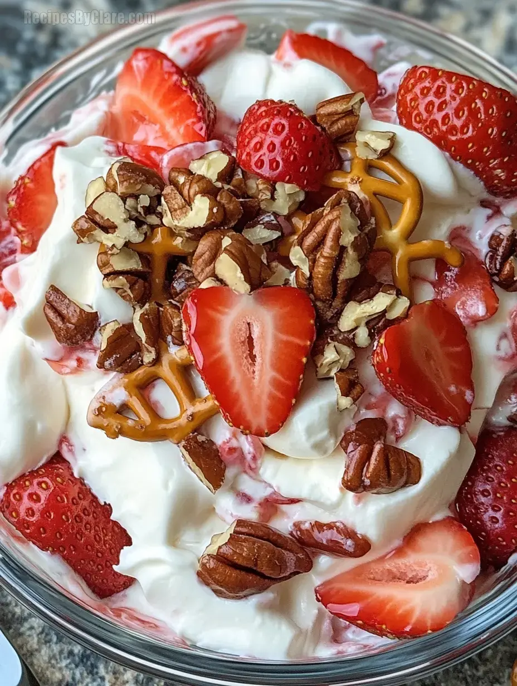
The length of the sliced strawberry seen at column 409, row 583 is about 1.5 inches.
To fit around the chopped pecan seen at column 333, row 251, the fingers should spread 0.7 inches.
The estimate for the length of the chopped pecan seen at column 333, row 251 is 1.2 inches.
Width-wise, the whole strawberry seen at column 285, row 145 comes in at 1.0 inches.
